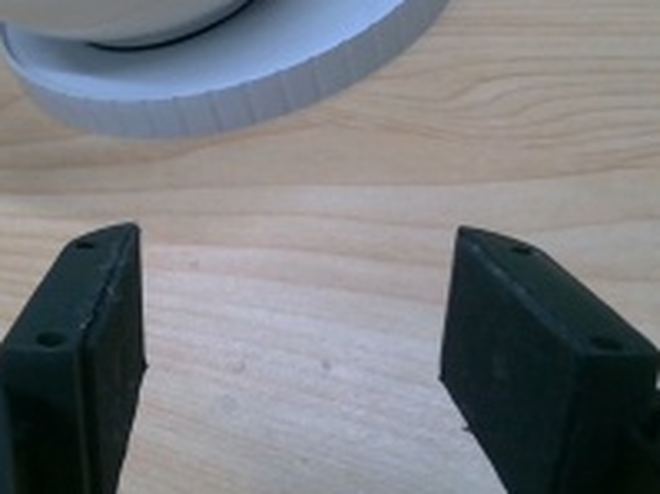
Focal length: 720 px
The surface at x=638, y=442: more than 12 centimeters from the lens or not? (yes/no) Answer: No
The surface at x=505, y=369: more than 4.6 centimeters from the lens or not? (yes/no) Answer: Yes
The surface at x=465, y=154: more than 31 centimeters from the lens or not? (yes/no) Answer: No
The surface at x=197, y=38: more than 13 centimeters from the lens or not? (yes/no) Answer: Yes
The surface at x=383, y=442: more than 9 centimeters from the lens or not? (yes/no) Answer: Yes
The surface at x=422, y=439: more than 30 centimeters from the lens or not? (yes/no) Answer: No
